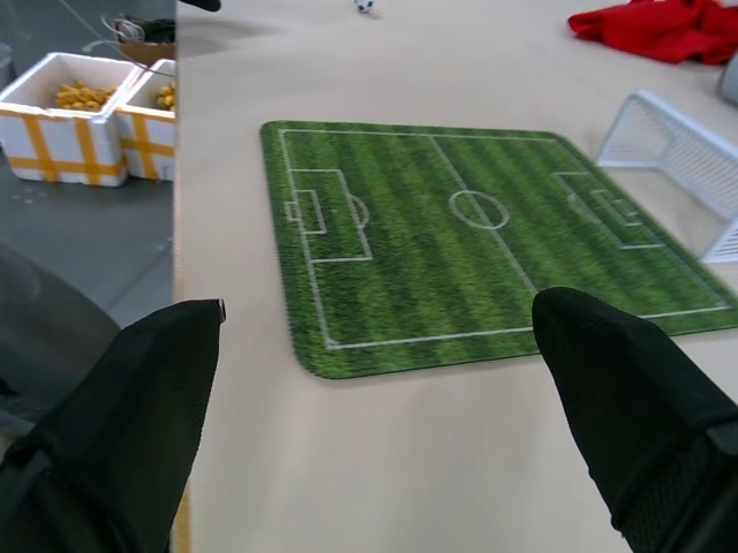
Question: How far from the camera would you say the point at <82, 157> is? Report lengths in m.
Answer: Around 1.324 m.

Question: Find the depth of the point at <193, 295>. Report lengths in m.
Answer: Around 0.186 m.

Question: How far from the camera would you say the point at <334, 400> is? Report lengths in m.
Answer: Around 0.160 m.

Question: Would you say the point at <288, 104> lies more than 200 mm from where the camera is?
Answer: Yes.

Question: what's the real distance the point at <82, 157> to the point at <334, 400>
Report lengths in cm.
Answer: Around 147.4 cm.

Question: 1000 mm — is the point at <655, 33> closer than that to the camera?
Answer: Yes.

